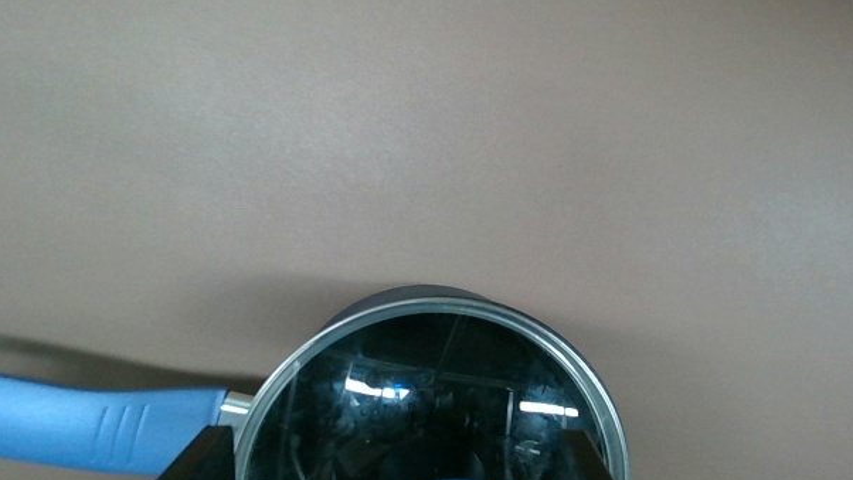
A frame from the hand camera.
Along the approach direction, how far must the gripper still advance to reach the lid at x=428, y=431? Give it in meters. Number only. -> 0.05
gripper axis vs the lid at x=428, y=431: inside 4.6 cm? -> Yes.
